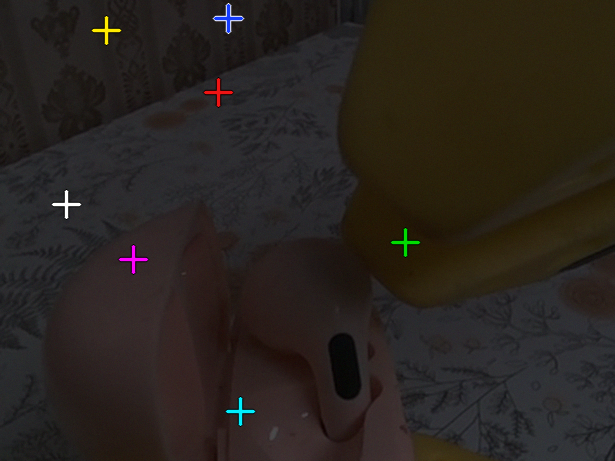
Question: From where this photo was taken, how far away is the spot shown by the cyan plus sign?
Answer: Maybe 7.3 centimetres.

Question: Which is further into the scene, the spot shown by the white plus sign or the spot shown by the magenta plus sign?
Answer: It would be the spot shown by the white plus sign.

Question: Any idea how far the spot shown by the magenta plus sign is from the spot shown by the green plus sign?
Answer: They're about 3.0 centimetres apart.

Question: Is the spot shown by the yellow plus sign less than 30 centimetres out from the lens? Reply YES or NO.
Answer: NO

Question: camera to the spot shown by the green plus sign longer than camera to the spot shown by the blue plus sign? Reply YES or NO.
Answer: NO

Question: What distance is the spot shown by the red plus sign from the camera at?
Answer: 68.8 centimetres or so.

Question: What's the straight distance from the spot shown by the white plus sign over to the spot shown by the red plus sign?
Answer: Just about 23.3 centimetres.

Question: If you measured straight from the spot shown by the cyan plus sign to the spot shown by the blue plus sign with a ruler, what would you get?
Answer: Around 71.3 centimetres.

